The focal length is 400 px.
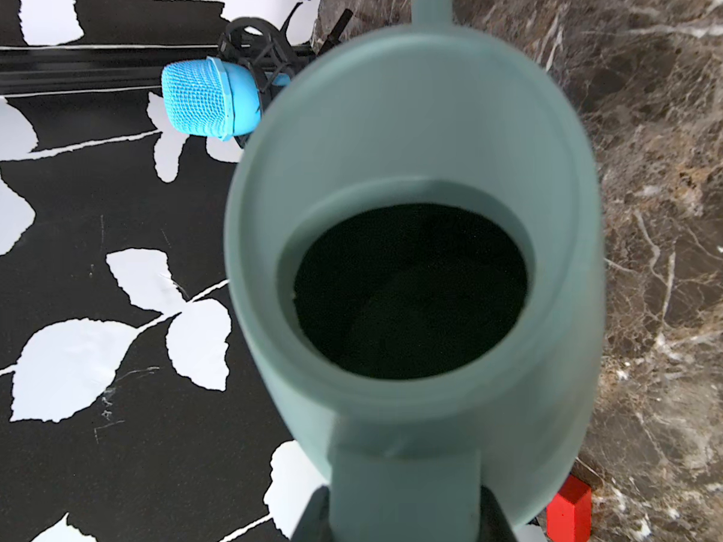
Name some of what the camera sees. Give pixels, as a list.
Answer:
- watering can (416, 176)

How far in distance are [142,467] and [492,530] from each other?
0.403m

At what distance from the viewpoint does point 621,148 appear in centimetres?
25.0

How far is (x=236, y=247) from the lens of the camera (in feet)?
0.258

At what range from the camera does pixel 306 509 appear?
86 mm

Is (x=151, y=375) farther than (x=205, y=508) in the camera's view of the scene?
Yes

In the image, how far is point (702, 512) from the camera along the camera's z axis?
0.260 meters

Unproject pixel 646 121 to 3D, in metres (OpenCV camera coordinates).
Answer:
(0.177, -0.087, 0.233)

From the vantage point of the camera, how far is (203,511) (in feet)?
1.269

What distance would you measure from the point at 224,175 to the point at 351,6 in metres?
0.238

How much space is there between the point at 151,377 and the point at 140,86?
1.094 feet

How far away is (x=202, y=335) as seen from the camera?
44.3 cm

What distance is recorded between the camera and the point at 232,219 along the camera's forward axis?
0.264 ft

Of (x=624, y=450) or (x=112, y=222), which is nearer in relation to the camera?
(x=624, y=450)

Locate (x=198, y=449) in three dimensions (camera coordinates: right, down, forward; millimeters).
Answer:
(-152, 159, 404)

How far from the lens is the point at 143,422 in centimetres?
39.9

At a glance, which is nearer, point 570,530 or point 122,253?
point 570,530

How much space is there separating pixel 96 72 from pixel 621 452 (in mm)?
641
